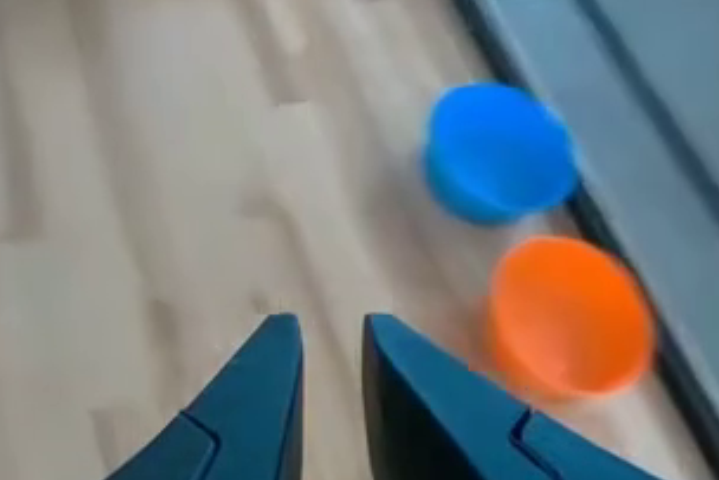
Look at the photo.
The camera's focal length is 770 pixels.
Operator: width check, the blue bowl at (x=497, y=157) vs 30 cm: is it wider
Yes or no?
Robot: no
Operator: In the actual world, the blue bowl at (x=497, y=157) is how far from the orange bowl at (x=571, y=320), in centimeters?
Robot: 14.6
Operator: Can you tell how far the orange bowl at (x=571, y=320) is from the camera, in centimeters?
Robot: 58.0
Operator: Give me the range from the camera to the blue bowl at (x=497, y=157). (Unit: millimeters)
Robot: 638
